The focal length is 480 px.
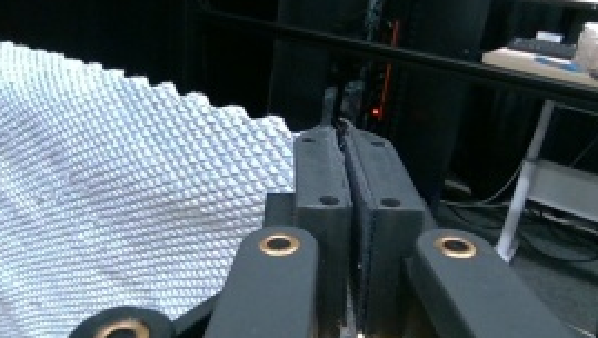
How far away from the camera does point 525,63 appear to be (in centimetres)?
114.8

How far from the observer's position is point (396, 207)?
3.13 inches

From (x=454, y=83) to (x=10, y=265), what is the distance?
1.53m

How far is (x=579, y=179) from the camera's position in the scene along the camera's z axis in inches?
58.40

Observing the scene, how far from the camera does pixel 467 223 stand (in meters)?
1.88

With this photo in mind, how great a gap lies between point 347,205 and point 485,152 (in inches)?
80.32

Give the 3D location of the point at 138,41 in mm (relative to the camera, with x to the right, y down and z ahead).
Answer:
(-500, -401, 1497)

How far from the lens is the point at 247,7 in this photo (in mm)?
1565

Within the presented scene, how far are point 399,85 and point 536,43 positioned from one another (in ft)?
2.52

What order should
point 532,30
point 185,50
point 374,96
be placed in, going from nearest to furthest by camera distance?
point 185,50, point 532,30, point 374,96

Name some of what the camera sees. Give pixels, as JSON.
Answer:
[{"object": "cloth", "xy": [85, 210]}]

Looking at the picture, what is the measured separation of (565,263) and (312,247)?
6.234 ft

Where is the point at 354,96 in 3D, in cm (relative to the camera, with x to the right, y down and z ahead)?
(23.2, -30.2, 200.6)

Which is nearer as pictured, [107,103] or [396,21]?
[107,103]

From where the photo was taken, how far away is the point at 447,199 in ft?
6.72

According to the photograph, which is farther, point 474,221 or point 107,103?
point 474,221

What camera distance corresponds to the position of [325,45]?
4.044ft

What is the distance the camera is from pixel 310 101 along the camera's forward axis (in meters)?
1.64
